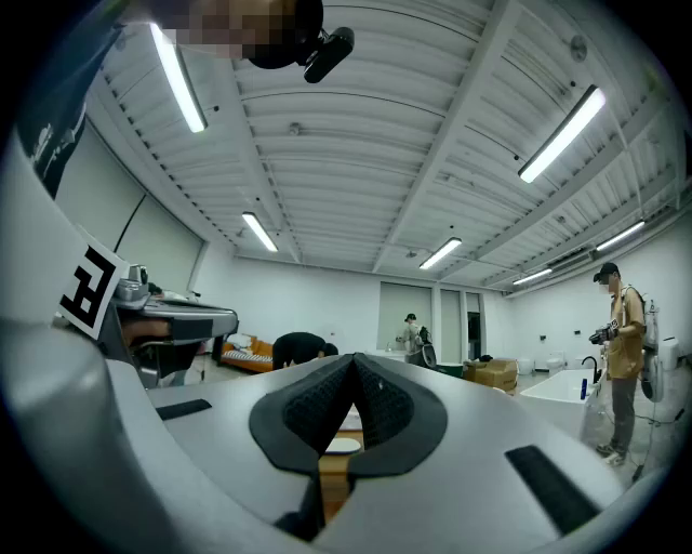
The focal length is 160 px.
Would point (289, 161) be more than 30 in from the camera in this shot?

Yep

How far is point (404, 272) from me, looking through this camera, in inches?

158.9 in

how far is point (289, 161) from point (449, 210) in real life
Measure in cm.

210.3 cm

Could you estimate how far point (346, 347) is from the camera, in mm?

3477 mm

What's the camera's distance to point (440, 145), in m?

1.064 m

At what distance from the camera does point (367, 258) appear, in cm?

372.2 cm

